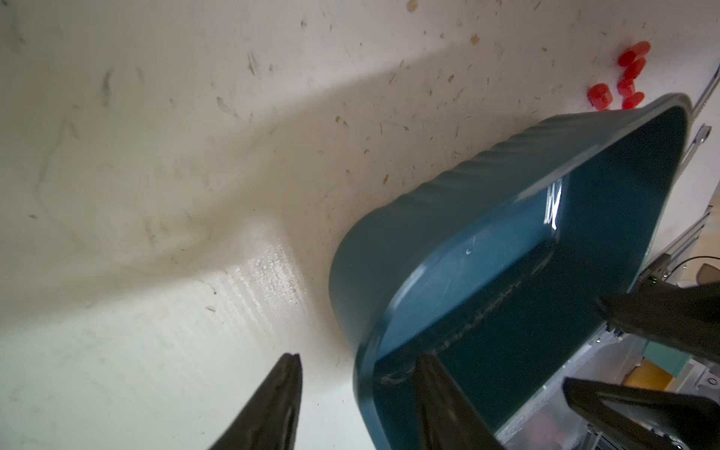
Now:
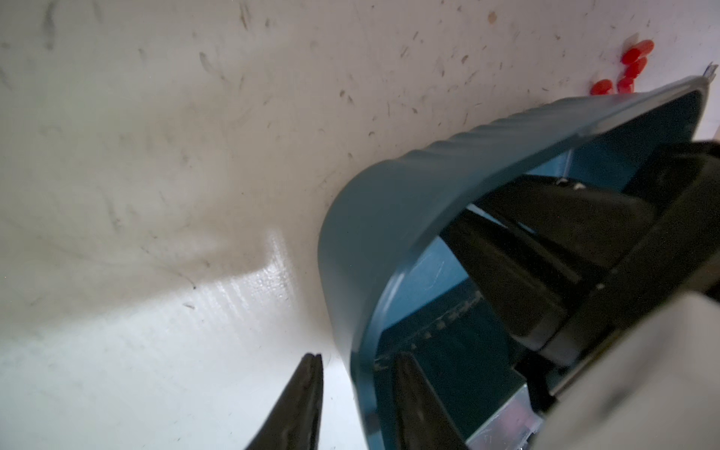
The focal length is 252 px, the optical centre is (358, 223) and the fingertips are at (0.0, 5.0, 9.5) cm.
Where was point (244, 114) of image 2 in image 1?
[254, 143]
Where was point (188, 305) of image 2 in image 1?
[210, 308]
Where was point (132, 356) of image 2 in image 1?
[164, 353]
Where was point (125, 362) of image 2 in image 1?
[158, 359]
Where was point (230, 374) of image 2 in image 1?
[247, 372]
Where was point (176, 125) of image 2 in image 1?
[199, 156]
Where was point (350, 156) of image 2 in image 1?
[348, 173]
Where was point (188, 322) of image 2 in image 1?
[210, 324]
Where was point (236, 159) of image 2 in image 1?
[248, 180]
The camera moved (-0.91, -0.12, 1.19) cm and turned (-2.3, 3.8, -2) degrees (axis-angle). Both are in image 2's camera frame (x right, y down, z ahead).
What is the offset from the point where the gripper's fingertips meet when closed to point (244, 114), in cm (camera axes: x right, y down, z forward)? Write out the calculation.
Same point in image 1: (254, 143)
Lens distortion: small, but non-square pixels can throw off triangulation
Estimated depth ≈ 8.8 cm
Right of the camera ≈ -4.0 cm
Down from the camera ≈ -3.6 cm
From the fingertips = (right, down, depth) - fingertips = (-4.0, -3.6, 8.8) - (0.0, 5.0, 9.5) = (-4.0, -8.6, -0.7) cm
If I closed now, would that point be between the fingertips? no
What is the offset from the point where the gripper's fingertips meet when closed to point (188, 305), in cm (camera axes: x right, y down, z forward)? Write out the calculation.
Same point in image 1: (210, 308)
Lens distortion: small, but non-square pixels can throw off triangulation
Estimated depth ≈ 10.3 cm
Right of the camera ≈ -7.0 cm
Down from the camera ≈ 3.1 cm
From the fingertips = (right, down, depth) - fingertips = (-7.0, 3.1, 10.3) - (0.0, 5.0, 9.5) = (-7.0, -1.9, 0.8) cm
If I closed now, would that point be between the fingertips? no
